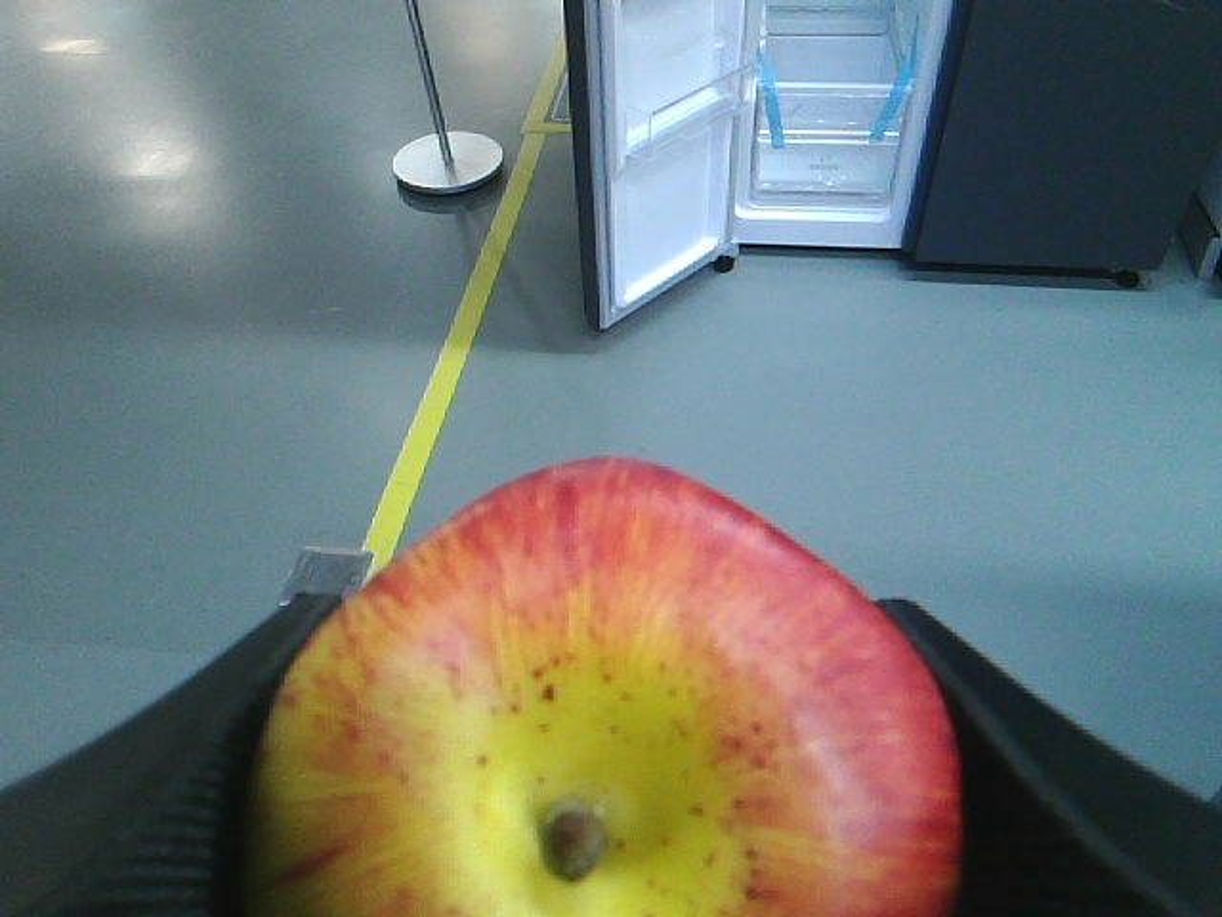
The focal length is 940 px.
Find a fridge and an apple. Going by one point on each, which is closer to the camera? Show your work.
Fridge: at (739, 123), depth: about 176.6 cm
Apple: at (608, 702), depth: about 8.8 cm
Depths: 8.8 < 176.6
Closer to the camera: apple
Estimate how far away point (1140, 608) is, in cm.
136.4
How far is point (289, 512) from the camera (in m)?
1.579
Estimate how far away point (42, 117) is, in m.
2.740
